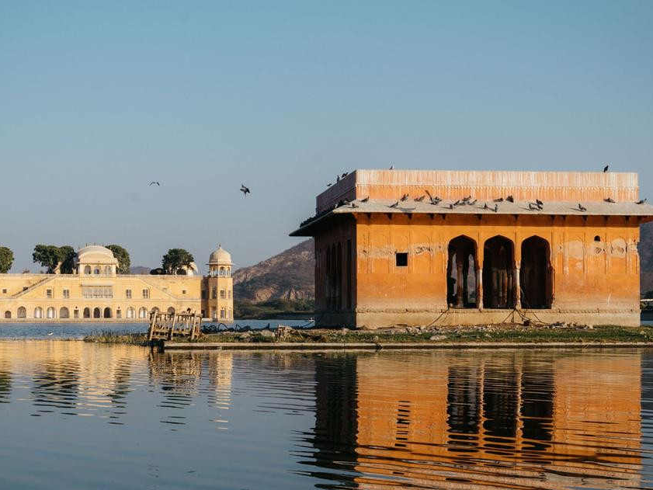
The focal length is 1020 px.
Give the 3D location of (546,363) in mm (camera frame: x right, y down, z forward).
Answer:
(6031, 3244, 28114)

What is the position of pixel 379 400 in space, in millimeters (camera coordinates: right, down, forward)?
(901, 2654, 17379)

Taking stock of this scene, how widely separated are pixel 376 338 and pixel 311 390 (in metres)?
17.2

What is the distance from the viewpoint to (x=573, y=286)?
4557 centimetres

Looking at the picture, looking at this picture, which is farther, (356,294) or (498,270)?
(498,270)

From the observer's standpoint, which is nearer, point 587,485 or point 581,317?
point 587,485

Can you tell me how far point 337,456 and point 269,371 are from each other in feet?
43.9

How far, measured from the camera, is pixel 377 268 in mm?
43851

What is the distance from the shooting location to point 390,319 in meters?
43.6

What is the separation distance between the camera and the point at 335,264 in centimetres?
5104

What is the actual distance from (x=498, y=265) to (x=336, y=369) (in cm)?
2864

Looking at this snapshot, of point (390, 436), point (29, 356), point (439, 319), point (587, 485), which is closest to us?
point (587, 485)

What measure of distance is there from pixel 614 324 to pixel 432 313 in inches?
329

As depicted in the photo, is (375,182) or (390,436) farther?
(375,182)

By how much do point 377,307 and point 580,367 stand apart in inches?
710

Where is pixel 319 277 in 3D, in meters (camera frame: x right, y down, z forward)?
(-0.38, 1.75, 54.63)

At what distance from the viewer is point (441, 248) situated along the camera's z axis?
4465 centimetres

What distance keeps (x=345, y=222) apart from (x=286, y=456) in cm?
3543

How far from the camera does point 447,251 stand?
148 feet

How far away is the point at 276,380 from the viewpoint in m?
21.9

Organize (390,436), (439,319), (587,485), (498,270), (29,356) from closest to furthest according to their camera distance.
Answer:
(587,485) → (390,436) → (29,356) → (439,319) → (498,270)

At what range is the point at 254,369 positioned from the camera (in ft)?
84.1

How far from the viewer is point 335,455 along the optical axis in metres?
11.6
